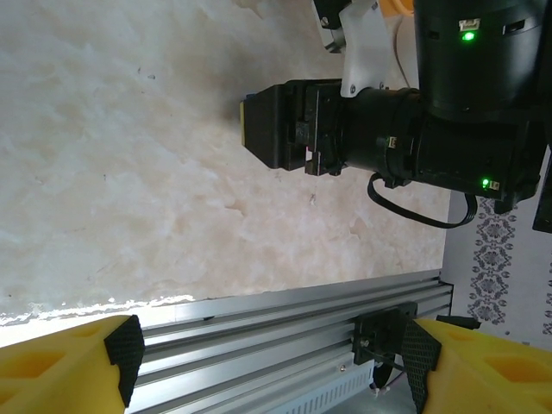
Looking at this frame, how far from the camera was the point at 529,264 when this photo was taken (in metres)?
0.68

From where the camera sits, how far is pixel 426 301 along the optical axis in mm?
673

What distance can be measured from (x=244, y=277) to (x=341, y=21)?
0.755 ft

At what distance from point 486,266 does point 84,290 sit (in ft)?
2.56

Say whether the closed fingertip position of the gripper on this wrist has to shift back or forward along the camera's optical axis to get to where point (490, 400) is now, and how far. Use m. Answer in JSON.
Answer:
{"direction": "back", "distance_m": 0.035}

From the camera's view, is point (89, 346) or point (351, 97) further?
point (351, 97)

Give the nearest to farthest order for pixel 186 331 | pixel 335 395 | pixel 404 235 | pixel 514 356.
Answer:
pixel 514 356 < pixel 186 331 < pixel 335 395 < pixel 404 235

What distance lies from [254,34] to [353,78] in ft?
0.46

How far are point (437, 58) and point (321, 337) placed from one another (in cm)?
36.4

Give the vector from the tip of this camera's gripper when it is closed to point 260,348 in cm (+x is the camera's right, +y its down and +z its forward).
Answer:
(-1.1, 11.2, 26.5)

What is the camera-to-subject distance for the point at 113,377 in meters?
0.08

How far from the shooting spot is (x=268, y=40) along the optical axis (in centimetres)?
32.7

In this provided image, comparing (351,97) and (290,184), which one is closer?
(351,97)

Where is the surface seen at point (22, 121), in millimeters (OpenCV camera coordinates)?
(-147, -53, 199)

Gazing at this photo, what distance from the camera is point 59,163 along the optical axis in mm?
214

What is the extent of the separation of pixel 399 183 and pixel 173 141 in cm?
17.2

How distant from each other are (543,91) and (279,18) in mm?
255

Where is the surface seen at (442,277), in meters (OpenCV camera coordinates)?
(0.403, 0.158, 0.791)

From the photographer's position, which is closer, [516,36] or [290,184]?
[516,36]

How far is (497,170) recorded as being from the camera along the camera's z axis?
0.18 meters

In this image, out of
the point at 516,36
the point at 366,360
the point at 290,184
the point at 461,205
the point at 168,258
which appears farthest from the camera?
the point at 461,205

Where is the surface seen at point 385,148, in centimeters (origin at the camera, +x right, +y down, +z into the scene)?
(7.2, -3.9, 21.4)

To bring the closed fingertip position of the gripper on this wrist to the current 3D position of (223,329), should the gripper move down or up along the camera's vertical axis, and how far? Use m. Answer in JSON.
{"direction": "down", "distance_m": 0.081}

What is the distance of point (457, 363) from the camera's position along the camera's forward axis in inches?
2.68

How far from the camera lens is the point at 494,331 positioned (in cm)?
70.9

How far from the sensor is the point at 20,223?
7.95 inches

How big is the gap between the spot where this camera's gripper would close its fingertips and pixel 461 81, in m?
0.14
